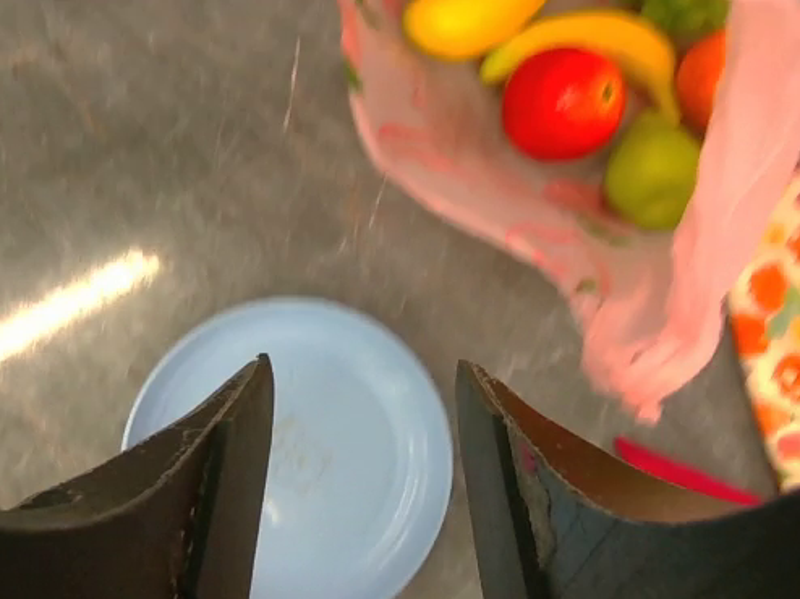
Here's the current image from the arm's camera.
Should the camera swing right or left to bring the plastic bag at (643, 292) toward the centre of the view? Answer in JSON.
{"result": "right"}
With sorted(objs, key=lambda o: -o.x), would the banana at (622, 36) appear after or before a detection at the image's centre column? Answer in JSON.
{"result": "before"}
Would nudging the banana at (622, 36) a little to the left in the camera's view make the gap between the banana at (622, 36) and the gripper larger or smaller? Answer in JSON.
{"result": "smaller"}
